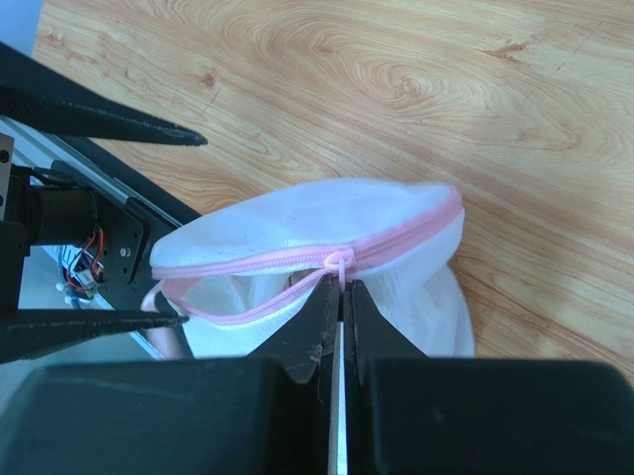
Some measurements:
Operator: As seen in the photo, which lies farther from the camera: the point at (x=263, y=257) or the point at (x=545, y=346)?
Robot: The point at (x=545, y=346)
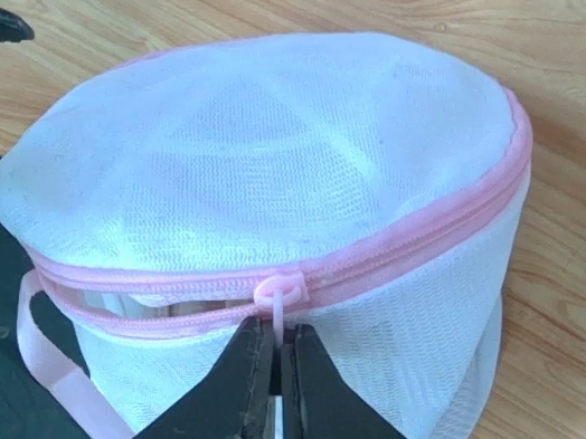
Operator: As seen in the photo, which lies farther from the camera: the point at (x=232, y=295) or the point at (x=482, y=146)?
Robot: The point at (x=482, y=146)
